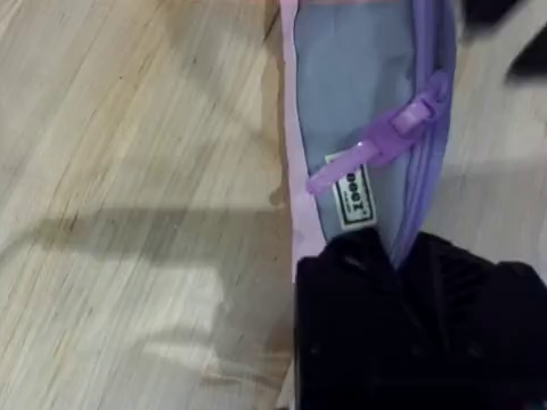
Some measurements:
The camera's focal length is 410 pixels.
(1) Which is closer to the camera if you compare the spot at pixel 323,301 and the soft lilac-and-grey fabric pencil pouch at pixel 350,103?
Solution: The spot at pixel 323,301 is closer.
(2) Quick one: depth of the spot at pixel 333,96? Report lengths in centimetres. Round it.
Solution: The camera is 19 cm from the spot at pixel 333,96.
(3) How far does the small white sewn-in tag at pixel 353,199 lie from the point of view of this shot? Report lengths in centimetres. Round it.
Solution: Approximately 19 cm.
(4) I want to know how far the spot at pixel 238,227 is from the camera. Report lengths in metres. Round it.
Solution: 0.25 m.
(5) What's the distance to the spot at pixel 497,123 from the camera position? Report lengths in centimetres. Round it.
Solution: That's 29 cm.
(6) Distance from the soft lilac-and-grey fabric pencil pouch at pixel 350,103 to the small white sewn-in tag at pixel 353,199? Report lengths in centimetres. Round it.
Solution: Looks like 4 cm.
